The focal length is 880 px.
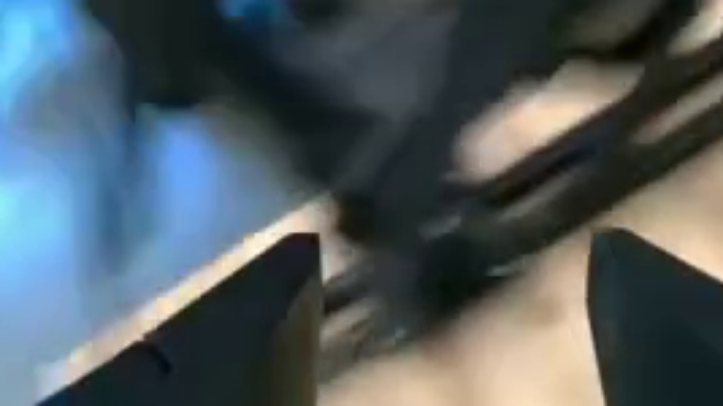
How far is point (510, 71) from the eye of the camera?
0.658 feet

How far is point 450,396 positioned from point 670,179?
0.720 feet

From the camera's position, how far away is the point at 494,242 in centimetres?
64.7

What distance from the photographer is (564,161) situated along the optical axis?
652mm

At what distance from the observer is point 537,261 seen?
65.1 cm

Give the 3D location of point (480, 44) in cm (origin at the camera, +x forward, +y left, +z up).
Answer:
(19.2, -2.6, 3.5)

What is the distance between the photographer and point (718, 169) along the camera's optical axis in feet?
2.007

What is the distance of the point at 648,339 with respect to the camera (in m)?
0.087

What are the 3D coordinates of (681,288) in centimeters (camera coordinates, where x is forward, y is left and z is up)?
(8.7, -3.2, -0.8)

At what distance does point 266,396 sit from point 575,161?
592 mm

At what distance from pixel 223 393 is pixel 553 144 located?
0.607m

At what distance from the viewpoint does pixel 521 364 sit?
61.0cm

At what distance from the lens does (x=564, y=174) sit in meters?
0.644

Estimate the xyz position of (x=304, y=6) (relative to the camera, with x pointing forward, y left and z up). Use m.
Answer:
(0.207, 0.014, 0.047)

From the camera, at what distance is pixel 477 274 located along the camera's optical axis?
2.154ft

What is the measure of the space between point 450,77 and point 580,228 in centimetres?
47.9
